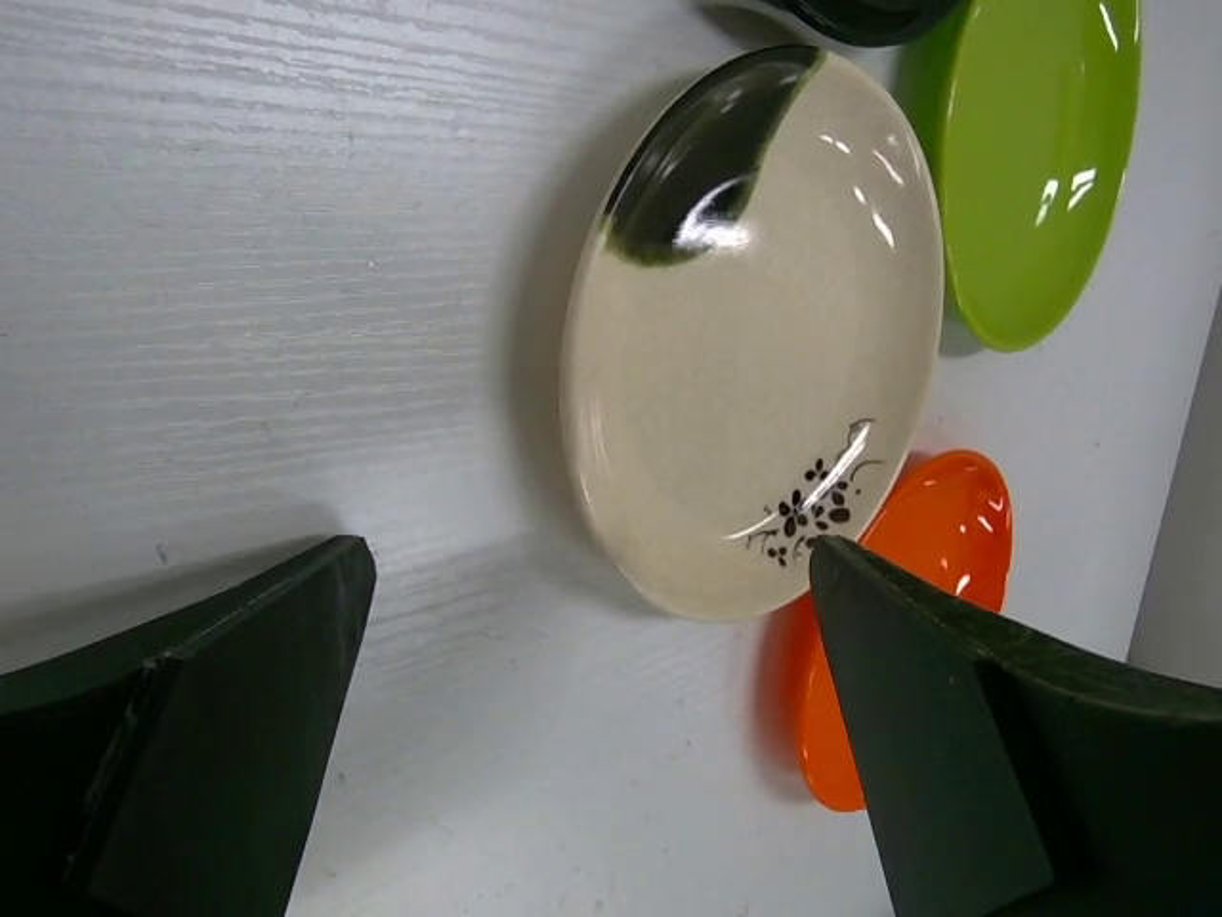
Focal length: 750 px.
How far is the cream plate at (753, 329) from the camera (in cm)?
18.5
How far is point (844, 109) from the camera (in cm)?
19.2
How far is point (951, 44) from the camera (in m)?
0.21
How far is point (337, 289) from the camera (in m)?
0.13
